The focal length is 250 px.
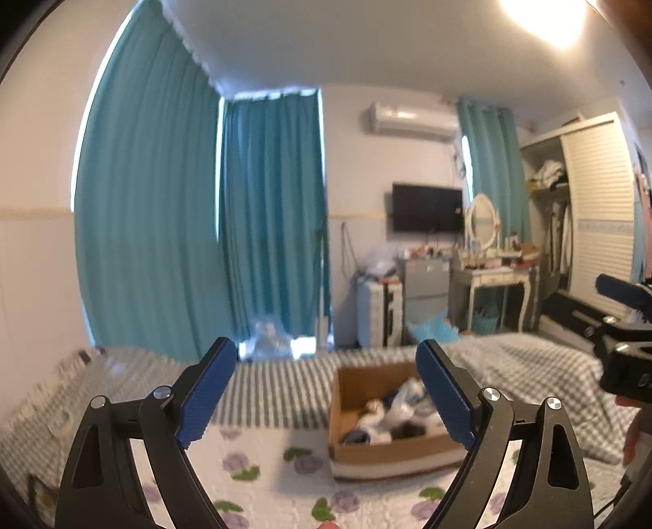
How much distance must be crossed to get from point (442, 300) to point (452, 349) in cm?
128.1

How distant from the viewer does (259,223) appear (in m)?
2.079

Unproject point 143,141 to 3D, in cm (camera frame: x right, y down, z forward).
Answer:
(-86.5, -63.8, 85.1)

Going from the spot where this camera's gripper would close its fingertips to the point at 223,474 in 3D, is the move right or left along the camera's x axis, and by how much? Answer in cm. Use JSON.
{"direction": "left", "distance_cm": 15.4}

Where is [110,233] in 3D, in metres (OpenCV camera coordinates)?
(-0.839, -0.160, 0.716)

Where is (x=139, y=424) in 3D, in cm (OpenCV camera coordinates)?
(-5.9, 4.9, 5.3)

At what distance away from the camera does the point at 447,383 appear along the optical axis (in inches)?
3.06

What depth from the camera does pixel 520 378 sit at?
40.4 centimetres

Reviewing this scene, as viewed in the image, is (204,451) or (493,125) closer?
(204,451)

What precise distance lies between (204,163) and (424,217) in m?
1.856

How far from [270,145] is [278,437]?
221.2 cm

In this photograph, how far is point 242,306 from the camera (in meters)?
2.110

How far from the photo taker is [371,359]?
24.05 inches

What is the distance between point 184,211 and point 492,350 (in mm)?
1670

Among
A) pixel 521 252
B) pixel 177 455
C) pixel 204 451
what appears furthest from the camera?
pixel 521 252

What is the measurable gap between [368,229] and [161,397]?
2103 mm

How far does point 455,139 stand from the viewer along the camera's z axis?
78.61 inches

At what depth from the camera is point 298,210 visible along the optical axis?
6.841 ft

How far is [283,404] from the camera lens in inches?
17.83

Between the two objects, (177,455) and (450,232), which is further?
(450,232)

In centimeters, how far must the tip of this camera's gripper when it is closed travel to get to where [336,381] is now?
29.0

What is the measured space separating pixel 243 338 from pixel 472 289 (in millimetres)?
1995

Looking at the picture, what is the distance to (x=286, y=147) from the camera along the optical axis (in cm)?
199.9

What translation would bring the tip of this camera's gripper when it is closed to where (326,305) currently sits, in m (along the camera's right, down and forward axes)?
(0.028, 0.238, 2.027)

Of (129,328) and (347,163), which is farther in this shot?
(347,163)

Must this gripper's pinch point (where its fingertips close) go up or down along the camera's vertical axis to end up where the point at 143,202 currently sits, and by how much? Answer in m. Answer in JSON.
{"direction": "up", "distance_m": 0.372}

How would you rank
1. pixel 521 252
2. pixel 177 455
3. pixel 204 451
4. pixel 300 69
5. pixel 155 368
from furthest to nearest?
pixel 521 252 → pixel 300 69 → pixel 155 368 → pixel 204 451 → pixel 177 455
